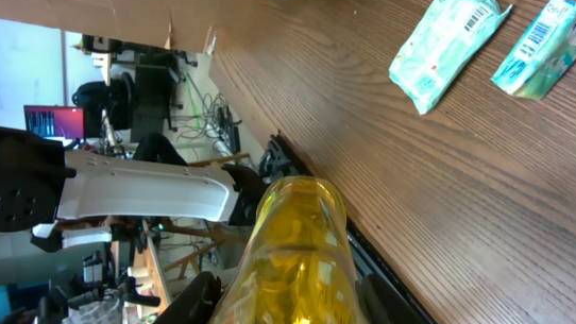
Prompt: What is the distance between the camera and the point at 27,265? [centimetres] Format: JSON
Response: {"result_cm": 409.6}

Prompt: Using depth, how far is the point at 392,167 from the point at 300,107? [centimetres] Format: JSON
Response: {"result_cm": 22.8}

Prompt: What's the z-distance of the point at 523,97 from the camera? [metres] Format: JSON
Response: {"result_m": 0.289}

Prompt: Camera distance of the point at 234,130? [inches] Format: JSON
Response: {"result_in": 117.3}

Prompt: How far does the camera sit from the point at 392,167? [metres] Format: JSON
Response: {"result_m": 0.443}

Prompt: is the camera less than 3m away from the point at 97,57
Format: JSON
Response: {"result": false}

